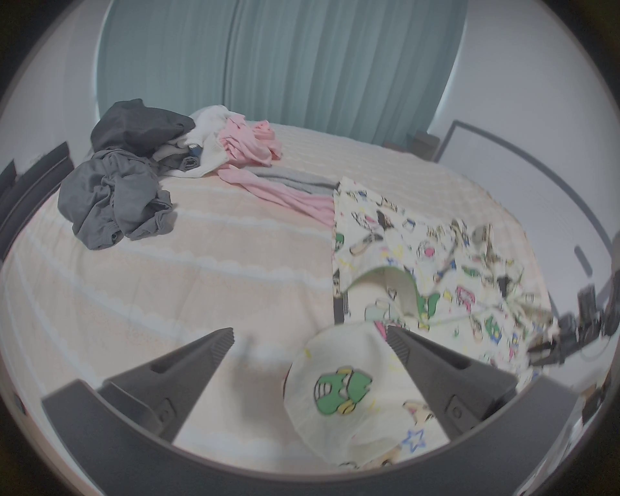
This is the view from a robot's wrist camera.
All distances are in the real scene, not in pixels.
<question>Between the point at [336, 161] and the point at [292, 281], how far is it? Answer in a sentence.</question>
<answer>The distance is about 475mm.</answer>
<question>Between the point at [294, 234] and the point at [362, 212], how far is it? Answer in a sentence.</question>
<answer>The distance is about 124mm.</answer>
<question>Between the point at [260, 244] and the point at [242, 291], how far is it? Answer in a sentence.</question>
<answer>The distance is about 65mm.</answer>
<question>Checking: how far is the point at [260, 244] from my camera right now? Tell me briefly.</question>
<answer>Roughly 201mm from the viewpoint.</answer>
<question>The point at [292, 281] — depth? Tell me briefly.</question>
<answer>Around 175mm.</answer>
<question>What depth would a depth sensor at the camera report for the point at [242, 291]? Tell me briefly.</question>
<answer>Estimated at 156mm.</answer>
